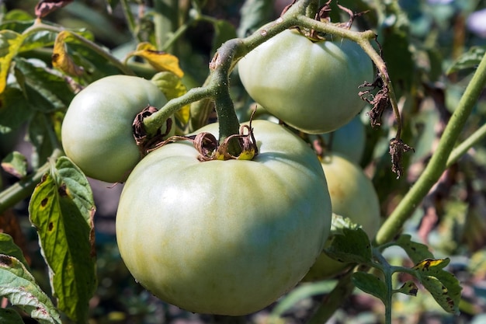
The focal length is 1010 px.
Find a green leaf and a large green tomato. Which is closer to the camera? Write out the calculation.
Green leaf: pixel (66, 236), depth ≈ 48.1 cm
Large green tomato: pixel (225, 223), depth ≈ 38.8 cm
Comparison: 38.8 < 48.1
Answer: large green tomato
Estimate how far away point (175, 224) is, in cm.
38.9
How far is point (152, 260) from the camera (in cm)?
39.6
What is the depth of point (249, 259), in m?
0.391
